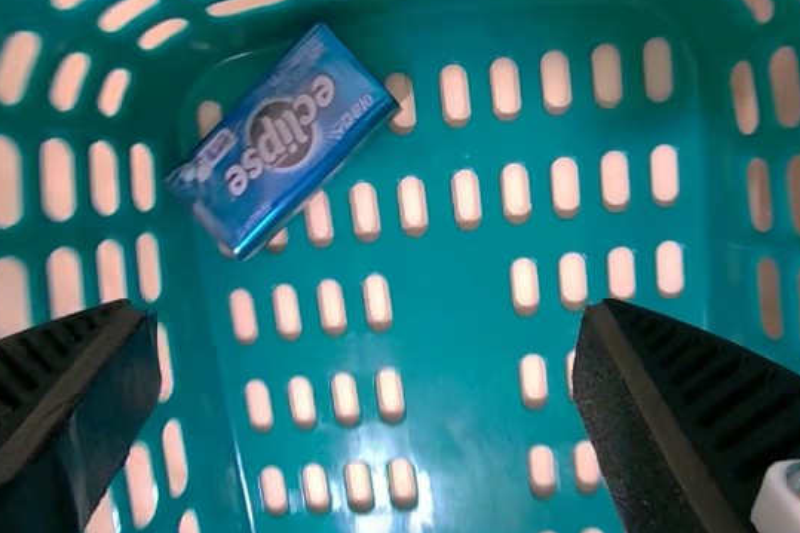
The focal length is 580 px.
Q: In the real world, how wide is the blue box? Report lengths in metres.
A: 0.038
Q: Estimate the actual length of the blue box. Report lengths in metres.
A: 0.076
